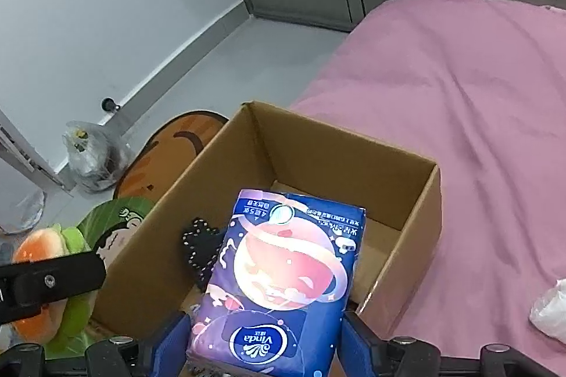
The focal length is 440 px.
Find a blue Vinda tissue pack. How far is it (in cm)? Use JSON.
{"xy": [269, 316], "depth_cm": 13.0}
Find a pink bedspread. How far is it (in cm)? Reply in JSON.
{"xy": [563, 127], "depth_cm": 30.8}
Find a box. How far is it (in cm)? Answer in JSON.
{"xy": [269, 148], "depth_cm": 34.2}
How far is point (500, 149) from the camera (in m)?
0.318
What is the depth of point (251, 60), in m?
1.314
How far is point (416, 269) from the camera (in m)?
0.269
